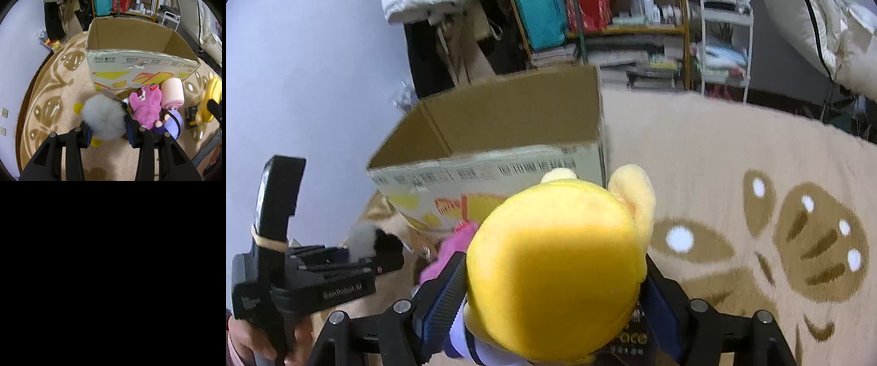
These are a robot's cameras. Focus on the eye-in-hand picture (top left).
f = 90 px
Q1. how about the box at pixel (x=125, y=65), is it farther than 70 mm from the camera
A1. yes

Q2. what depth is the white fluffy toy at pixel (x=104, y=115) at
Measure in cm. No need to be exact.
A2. 9 cm

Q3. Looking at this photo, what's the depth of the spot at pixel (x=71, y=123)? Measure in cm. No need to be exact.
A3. 17 cm

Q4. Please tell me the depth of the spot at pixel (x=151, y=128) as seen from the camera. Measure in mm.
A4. 124 mm

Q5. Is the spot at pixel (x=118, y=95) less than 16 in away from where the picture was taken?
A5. yes

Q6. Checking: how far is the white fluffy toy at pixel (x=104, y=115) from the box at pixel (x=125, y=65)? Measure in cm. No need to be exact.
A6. 7 cm

